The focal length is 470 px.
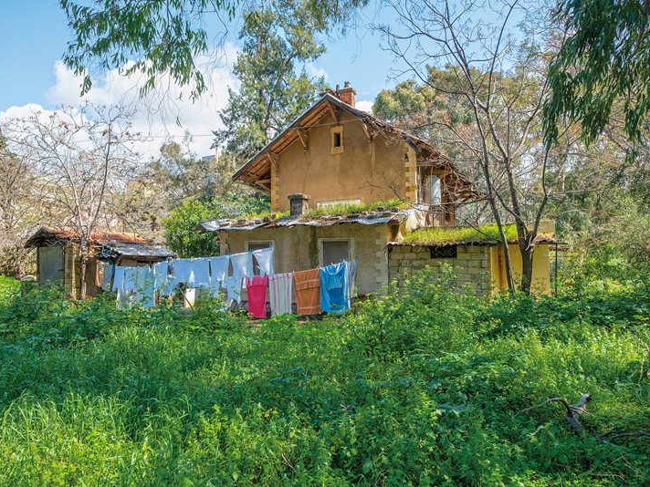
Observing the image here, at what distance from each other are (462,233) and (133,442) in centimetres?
1033

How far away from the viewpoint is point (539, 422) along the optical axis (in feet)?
12.8

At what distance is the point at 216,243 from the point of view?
18.0m

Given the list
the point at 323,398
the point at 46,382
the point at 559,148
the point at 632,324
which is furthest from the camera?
the point at 559,148

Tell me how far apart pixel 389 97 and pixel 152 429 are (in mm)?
26224

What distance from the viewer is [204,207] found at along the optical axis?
60.8 ft

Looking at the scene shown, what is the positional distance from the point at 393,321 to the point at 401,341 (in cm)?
44

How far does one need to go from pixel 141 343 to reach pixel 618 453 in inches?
224

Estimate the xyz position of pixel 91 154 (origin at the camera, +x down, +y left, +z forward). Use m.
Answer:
(-2.81, 7.36, 14.77)

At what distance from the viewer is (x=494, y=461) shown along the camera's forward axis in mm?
3060

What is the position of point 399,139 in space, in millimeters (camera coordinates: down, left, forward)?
(-2966, -2108, 13397)

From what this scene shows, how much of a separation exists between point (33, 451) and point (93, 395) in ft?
3.59

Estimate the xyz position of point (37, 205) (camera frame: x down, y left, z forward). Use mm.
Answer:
(-1391, 10532, 17138)

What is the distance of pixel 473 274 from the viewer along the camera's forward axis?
40.3 ft

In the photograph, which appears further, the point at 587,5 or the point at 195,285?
the point at 195,285

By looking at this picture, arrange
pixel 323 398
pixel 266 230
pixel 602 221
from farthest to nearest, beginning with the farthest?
pixel 602 221 → pixel 266 230 → pixel 323 398

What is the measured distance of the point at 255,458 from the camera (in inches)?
123

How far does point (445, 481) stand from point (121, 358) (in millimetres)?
4351

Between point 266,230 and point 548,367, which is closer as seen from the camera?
point 548,367

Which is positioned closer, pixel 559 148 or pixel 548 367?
pixel 548 367

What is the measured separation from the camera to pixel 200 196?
25.8 meters

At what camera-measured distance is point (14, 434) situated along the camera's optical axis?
11.7 ft

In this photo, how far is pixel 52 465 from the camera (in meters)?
3.00
